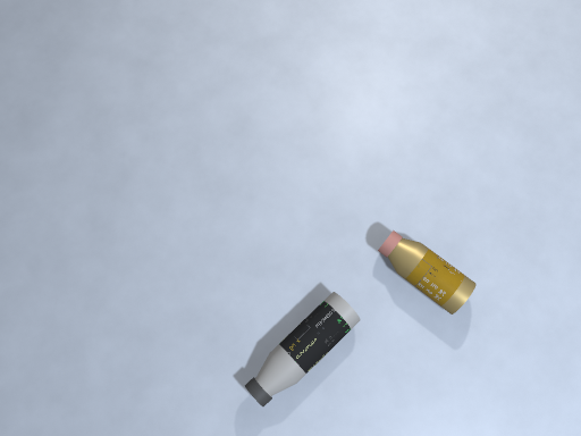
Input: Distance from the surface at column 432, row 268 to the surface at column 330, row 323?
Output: 127 mm
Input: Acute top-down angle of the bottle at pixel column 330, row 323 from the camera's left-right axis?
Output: 43 deg
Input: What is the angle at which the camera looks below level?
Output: 74 deg
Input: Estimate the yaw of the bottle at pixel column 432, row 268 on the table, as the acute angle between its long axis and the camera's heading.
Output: 52 deg
